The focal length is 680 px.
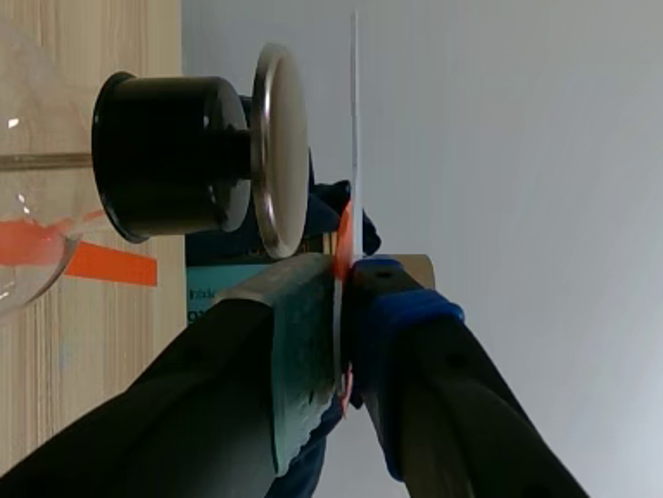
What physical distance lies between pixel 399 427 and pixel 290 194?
0.242 feet

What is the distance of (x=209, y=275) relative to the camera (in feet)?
2.01

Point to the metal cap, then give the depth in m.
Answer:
(280, 142), 0.153 m

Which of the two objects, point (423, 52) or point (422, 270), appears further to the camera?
point (423, 52)

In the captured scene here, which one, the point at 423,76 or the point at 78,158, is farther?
the point at 423,76

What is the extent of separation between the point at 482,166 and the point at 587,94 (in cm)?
19.5

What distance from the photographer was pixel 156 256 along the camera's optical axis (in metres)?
0.49

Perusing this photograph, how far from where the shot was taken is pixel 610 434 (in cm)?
144.9

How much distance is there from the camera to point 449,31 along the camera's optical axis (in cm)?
95.6

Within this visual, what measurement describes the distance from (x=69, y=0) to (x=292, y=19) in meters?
0.62

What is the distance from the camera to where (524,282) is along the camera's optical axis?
120.4 centimetres

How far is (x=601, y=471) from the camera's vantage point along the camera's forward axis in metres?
1.54

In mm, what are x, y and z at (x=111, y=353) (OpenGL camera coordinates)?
(-129, -62, -414)

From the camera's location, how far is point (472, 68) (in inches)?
38.65

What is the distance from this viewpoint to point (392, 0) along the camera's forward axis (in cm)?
94.1

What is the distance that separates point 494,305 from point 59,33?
1.00 metres

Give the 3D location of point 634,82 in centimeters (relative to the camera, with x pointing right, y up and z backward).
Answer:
(44.9, 24.8, -96.1)

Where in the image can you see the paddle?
(354, 128)

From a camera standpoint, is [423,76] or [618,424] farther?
[618,424]
